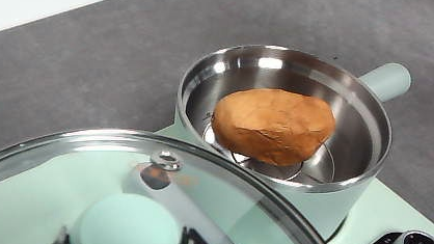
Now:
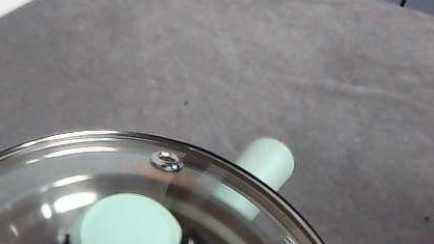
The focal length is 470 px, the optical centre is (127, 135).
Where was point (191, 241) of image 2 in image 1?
on the gripper
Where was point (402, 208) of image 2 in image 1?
out of view
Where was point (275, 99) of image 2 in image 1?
[412, 72]
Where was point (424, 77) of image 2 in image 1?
out of view
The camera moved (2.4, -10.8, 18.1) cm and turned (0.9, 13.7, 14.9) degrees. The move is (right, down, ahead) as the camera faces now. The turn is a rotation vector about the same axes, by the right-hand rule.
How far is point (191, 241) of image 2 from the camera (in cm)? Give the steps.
In image 1: it moves with the camera, so can't triangulate
Depth by eye ≈ 11.1 cm
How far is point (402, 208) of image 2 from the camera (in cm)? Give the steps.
In image 1: out of view, so can't triangulate
Depth by eye ≈ 41.5 cm
